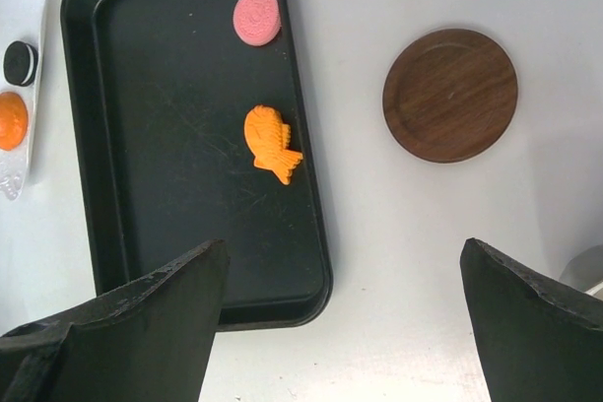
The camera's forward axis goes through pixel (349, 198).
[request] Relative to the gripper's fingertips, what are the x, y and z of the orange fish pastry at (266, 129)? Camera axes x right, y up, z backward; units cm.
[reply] (-6.1, 6.9, -17.2)
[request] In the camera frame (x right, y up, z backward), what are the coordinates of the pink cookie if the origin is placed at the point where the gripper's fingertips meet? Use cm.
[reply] (-7.1, 15.5, -18.4)
